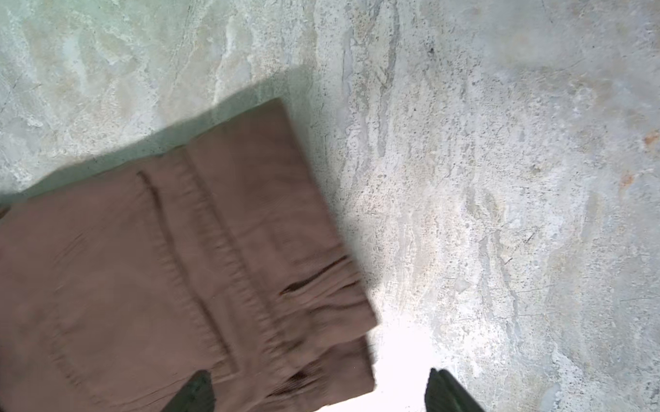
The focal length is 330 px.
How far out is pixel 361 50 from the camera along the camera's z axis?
0.711 ft

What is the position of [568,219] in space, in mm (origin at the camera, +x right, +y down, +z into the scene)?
(146, 8, 206)

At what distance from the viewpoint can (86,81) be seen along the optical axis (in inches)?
9.50

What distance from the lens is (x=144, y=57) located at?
0.771ft

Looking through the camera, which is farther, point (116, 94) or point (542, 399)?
point (116, 94)

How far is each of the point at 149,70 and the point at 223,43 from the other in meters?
0.06

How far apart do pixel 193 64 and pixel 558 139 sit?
0.25 m

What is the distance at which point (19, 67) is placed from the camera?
248mm

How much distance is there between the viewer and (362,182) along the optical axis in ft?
0.72

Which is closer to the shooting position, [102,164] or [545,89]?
[545,89]

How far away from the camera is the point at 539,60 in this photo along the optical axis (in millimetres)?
205

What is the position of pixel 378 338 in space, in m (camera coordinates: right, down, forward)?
(0.032, 0.084, 0.221)

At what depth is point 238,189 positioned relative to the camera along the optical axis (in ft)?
0.68

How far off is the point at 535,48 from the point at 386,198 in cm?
12.5

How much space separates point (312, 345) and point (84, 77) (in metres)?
0.25

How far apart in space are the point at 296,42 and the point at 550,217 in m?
0.20

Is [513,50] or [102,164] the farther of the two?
[102,164]

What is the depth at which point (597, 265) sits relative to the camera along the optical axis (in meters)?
0.20

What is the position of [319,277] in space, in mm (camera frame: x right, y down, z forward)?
(-7, 42, 205)

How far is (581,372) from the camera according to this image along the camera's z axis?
0.21 m

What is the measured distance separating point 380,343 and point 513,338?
8.3 cm
